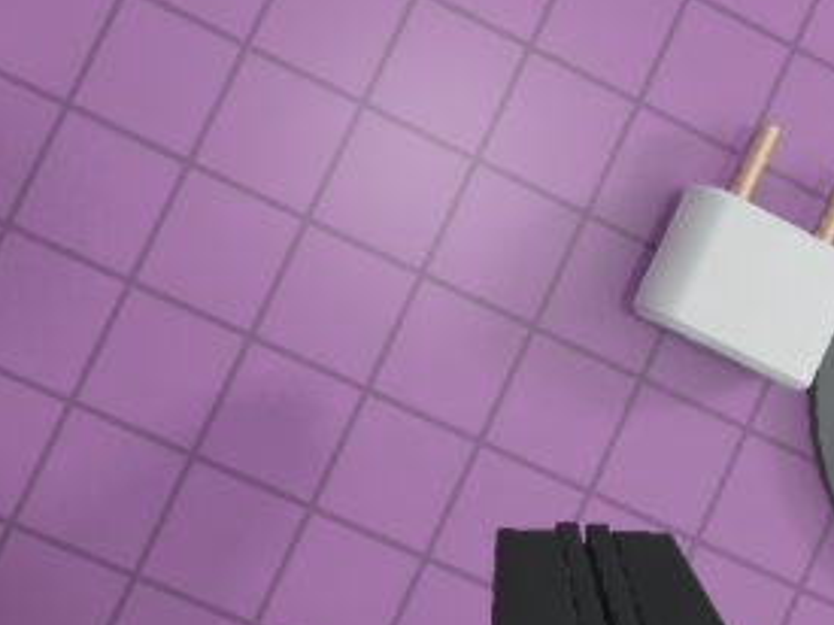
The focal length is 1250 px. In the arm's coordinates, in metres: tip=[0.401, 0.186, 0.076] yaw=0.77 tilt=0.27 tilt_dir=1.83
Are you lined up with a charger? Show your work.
Charger: pixel (753, 274)
Spot straight below the gripper: (400, 378)
Gap right in the picture ≈ 0.063 m
Gap up in the picture ≈ 0.021 m
Picture right, in the arm's axes = (cos(yaw), sin(yaw)) = (cos(0.77), sin(0.77)) = (0.718, 0.696)
Picture up, in the arm's axes = (-sin(yaw), cos(yaw)) = (-0.696, 0.718)
Move = gap right × picture right + gap up × picture up = 0.063 × (0.718, 0.696) + 0.021 × (-0.696, 0.718) = (0.031, 0.059) m
New position = tip + move = (0.401, 0.186) + (0.031, 0.059) = (0.432, 0.245) m
Distance to move = √(0.031² + 0.059²) = 0.067 m
Lined up (within 0.02 m)? 0.067 ≥ 0.02, so no
